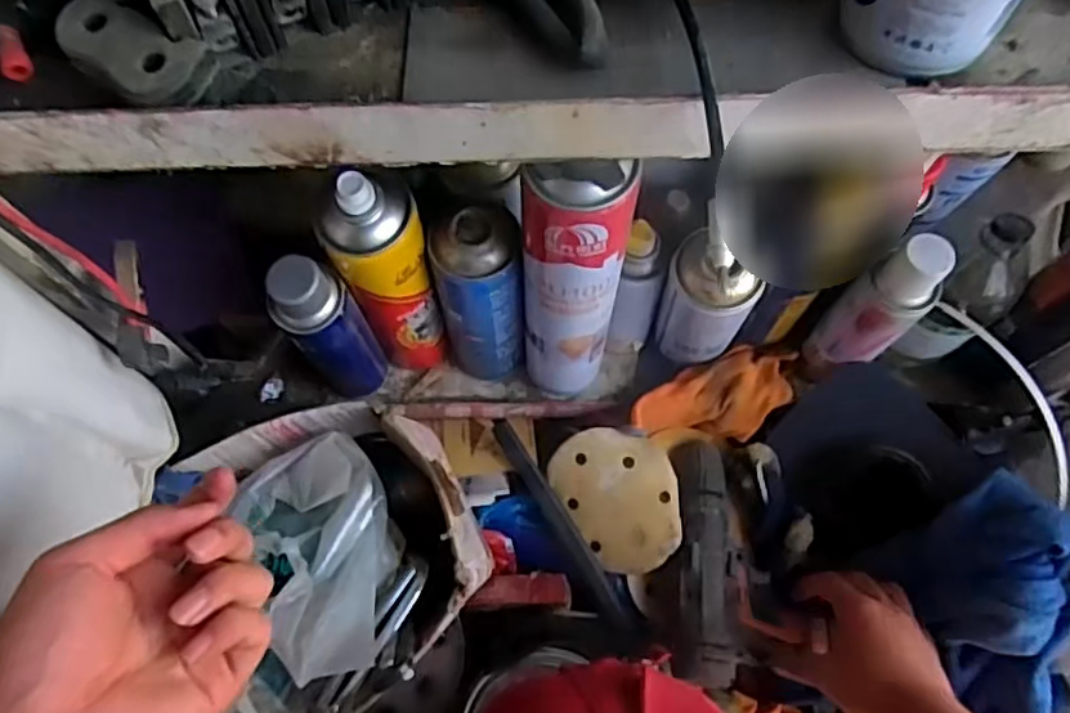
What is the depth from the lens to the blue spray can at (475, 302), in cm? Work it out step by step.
Opposite edges: (471, 204), (483, 379)
Actual span parallel to the image plane ≈ 13.0 cm
Span in pixels = √((483 - 471)² + (379 - 204)²) = 175 px
Focal length ≈ 780 px
Distance = focal length · actual span / span in pixels = 780 · 13.0 / 175 = 57.9 cm
